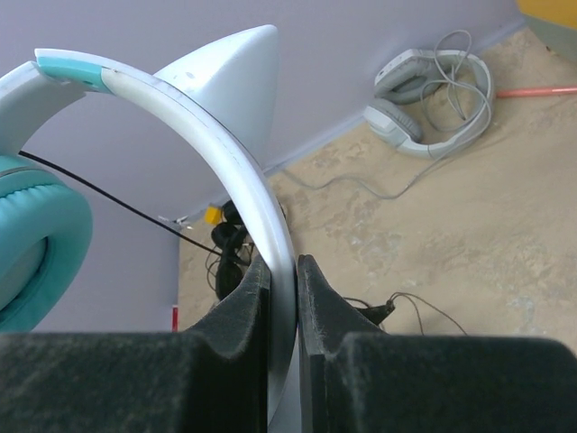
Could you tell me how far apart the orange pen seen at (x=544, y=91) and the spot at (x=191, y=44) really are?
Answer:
Somewhere around 21.7 in.
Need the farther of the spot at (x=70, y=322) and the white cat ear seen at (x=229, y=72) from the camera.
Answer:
The spot at (x=70, y=322) is the farther one.
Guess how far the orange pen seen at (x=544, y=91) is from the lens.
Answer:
Close to 22.5 in.
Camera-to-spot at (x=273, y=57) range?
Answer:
Estimated at 5.9 in.
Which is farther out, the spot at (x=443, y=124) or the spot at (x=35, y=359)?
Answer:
Farther: the spot at (x=443, y=124)
